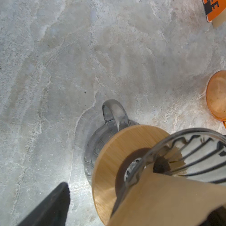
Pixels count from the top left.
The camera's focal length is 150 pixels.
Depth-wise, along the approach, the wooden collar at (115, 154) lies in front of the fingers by 4.4 cm.
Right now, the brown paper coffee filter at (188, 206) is 3.8 cm from the gripper tips.
